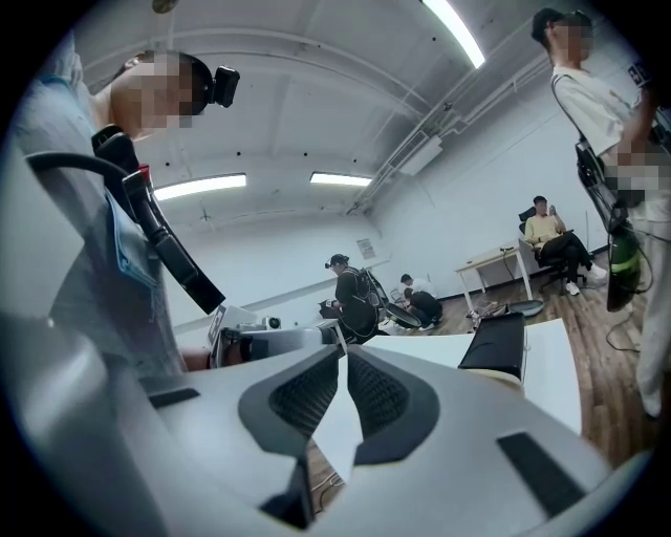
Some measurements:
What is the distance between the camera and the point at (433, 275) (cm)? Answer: 329.4 centimetres.
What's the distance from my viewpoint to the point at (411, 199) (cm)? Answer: 330.0 centimetres.
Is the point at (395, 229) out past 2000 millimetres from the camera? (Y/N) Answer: Y.
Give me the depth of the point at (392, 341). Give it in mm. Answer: 759 millimetres.
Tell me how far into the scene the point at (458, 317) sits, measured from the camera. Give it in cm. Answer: 214.2 centimetres.
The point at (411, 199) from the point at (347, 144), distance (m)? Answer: 1.886 metres.
